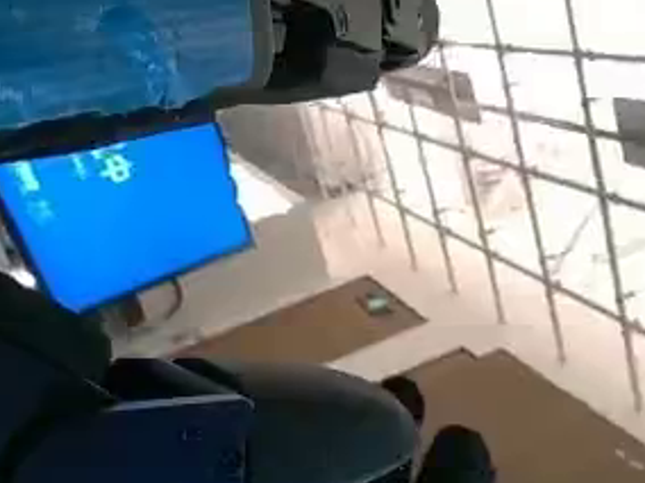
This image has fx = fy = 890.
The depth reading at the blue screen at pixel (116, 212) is 1.32 m.
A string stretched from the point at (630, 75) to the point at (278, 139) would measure 2.52 m.
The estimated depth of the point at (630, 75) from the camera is 3.31 m.
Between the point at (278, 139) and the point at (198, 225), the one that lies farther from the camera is the point at (278, 139).
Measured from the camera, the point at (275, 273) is 4.85 m away.
